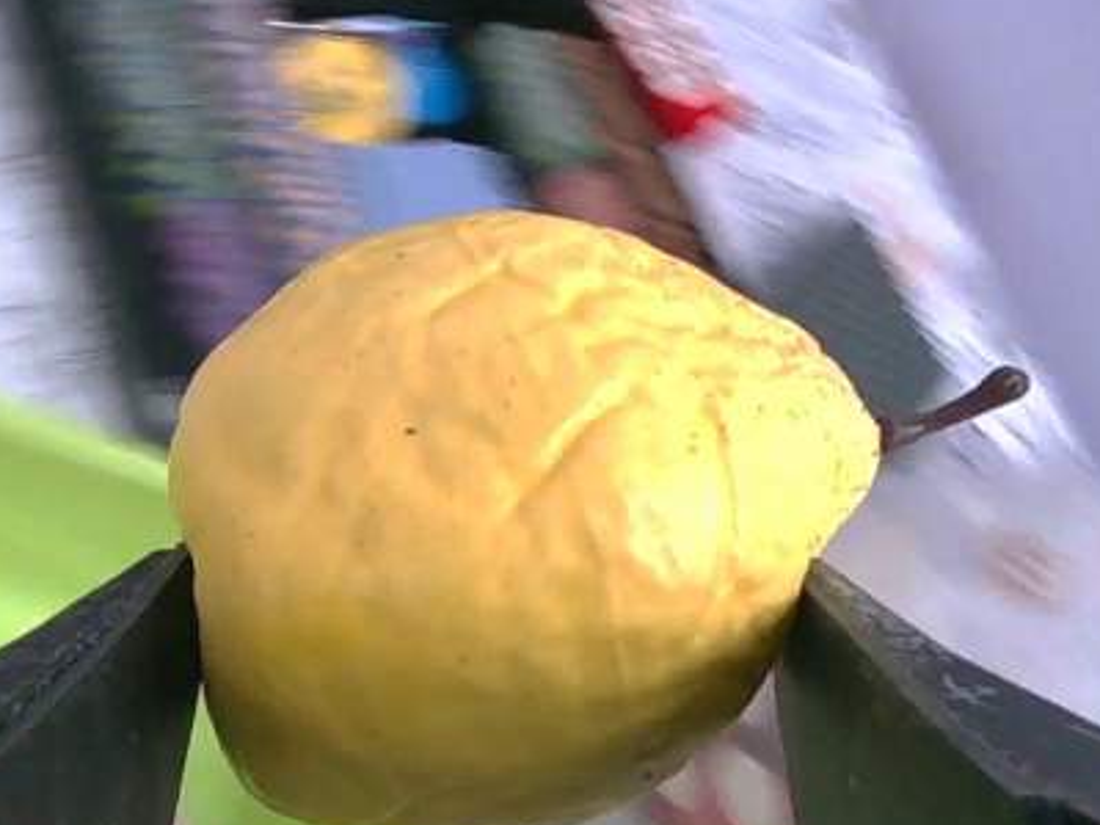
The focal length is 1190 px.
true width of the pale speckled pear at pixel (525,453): 0.07 m
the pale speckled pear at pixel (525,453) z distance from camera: 0.11 m
